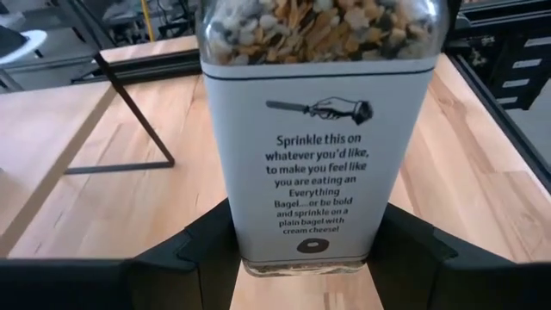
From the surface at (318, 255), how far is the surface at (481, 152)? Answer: About 350 millimetres.
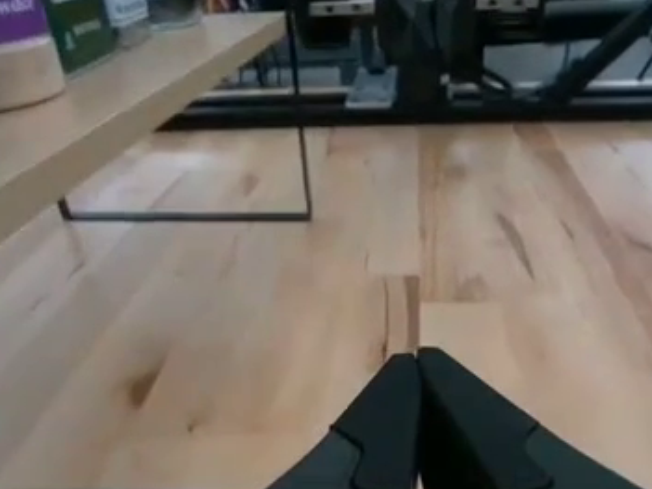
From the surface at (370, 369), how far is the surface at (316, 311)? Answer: About 59 millimetres.
